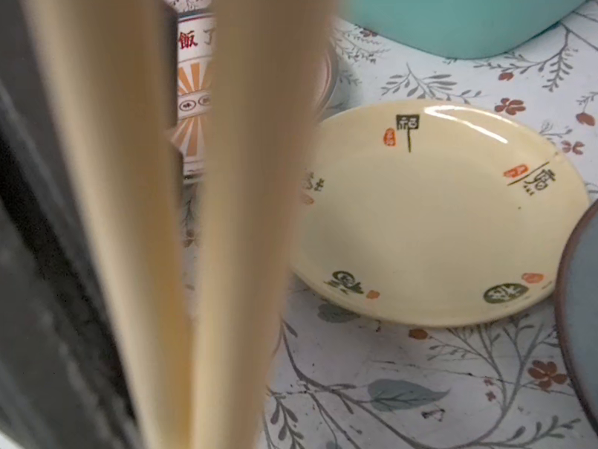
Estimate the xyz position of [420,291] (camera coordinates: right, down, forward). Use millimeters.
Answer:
(55, 31, 251)

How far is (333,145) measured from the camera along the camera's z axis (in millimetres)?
317

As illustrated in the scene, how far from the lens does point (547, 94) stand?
1.164 ft

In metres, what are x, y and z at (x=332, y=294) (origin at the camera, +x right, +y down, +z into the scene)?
(0.013, 0.031, 0.239)

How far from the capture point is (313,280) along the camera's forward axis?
245 millimetres

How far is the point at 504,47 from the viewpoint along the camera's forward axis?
383 millimetres

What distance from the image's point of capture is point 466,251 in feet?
0.88

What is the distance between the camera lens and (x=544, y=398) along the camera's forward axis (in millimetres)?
219

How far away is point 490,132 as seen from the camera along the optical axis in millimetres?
312

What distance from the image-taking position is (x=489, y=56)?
386 millimetres

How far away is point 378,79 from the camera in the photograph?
38.0 cm

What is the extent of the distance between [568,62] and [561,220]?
15.3 cm

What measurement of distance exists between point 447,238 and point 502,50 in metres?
0.17

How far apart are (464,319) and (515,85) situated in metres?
0.19

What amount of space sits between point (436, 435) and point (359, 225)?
110mm

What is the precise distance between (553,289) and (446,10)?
0.680 feet

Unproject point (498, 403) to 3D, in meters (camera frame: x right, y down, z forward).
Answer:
(0.078, 0.069, 0.217)

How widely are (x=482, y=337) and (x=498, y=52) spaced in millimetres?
219
